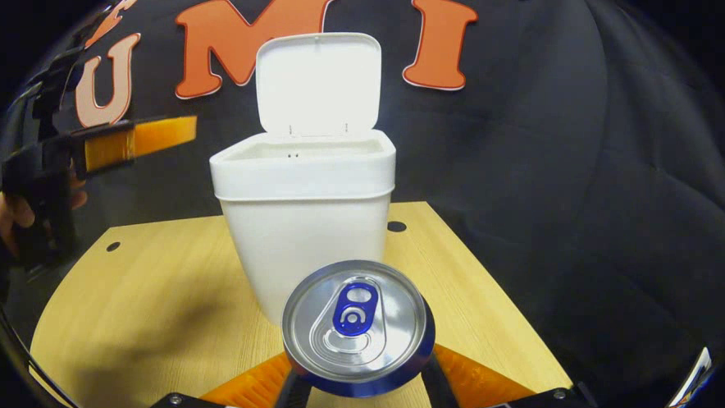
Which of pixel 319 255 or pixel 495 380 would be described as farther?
pixel 319 255

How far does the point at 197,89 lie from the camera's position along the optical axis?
43.4cm

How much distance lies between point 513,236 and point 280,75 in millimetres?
741

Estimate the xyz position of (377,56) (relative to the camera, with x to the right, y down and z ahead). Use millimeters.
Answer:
(22, -251, 332)

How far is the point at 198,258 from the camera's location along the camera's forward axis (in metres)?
0.470

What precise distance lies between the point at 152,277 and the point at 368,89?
0.572 m

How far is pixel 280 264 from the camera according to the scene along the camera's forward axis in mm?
266

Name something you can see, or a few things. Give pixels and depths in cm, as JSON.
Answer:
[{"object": "round wooden table", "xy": [165, 321], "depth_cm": 29.7}, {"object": "white bin", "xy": [303, 213], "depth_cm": 23.8}, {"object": "pop can", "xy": [358, 327], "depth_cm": 9.2}]

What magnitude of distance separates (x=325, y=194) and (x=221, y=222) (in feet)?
1.707

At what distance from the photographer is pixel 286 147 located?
14.91 inches

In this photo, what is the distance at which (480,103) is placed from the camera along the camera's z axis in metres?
0.569

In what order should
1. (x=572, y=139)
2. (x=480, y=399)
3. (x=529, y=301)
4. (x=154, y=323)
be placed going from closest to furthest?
(x=480, y=399) → (x=154, y=323) → (x=572, y=139) → (x=529, y=301)

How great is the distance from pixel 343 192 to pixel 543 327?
0.912 metres

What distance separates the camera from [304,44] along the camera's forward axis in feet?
1.047

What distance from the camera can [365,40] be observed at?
31.9 centimetres

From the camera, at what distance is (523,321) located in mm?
309

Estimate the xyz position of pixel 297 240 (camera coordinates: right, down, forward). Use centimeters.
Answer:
(-6.5, 4.0, 25.2)

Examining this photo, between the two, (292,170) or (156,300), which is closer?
(292,170)
